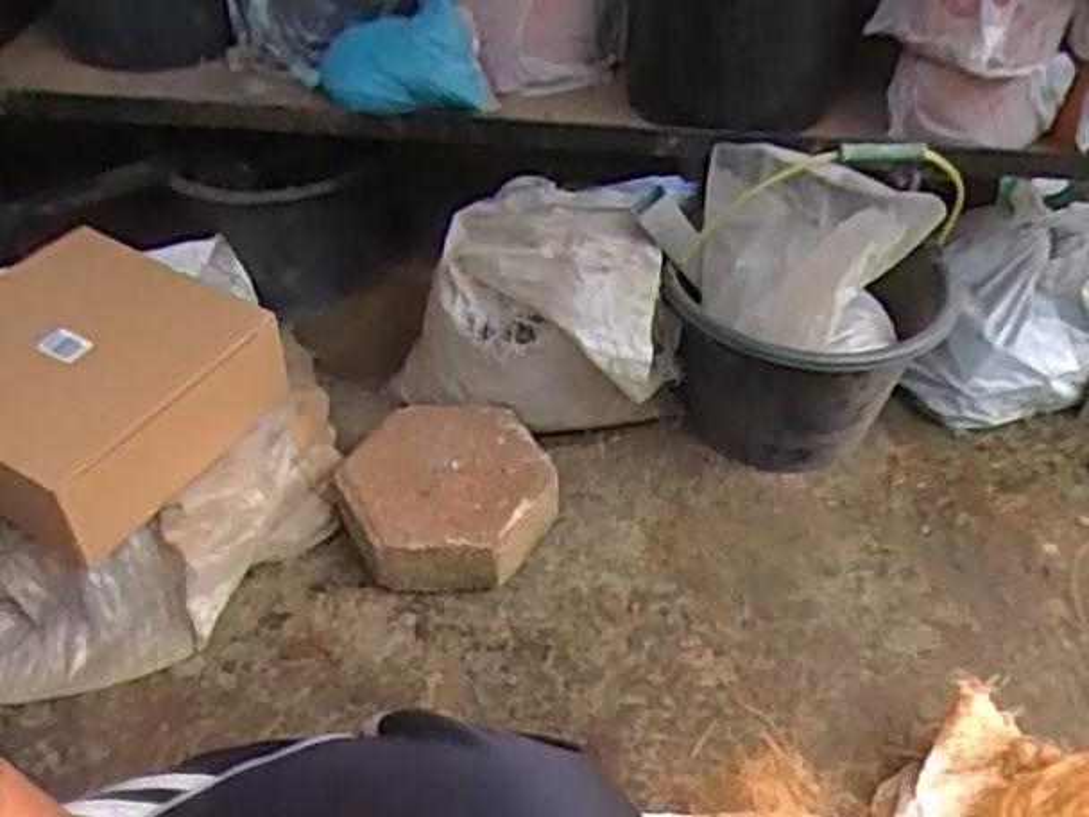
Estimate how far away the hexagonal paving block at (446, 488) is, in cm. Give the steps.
Endpoints: (337, 496), (559, 496)
True size: about 22.1 cm
Apparent size = 559 - 337 = 222 px
Focal length: about 1040 px
Distance = focal length * true size / apparent size = 1040 * 22.1 / 222 = 103.5 cm
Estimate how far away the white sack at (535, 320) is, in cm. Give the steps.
Endpoints: (395, 374), (678, 374)
True size: about 28.7 cm
Apparent size = 678 - 395 = 283 px
Distance = focal length * true size / apparent size = 1040 * 28.7 / 283 = 105.5 cm
